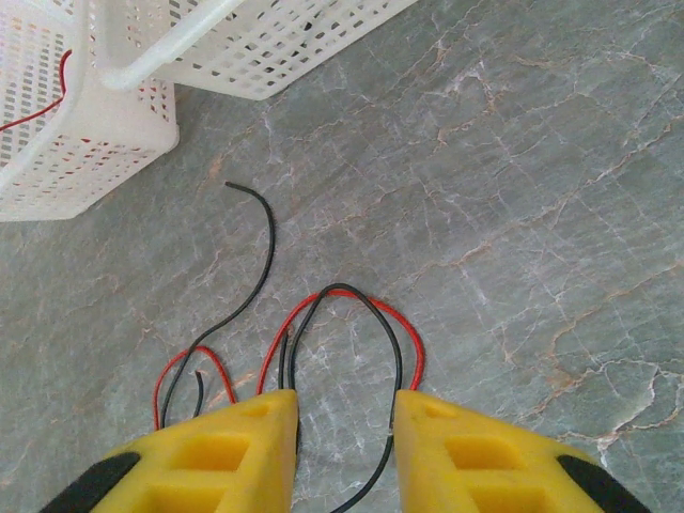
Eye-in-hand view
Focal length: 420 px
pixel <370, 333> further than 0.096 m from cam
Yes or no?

yes

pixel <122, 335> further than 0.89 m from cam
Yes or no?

no

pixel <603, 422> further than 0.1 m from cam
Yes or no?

yes

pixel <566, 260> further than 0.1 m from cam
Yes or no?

yes

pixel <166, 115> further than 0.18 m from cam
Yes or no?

yes

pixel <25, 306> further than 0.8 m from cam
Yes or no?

no

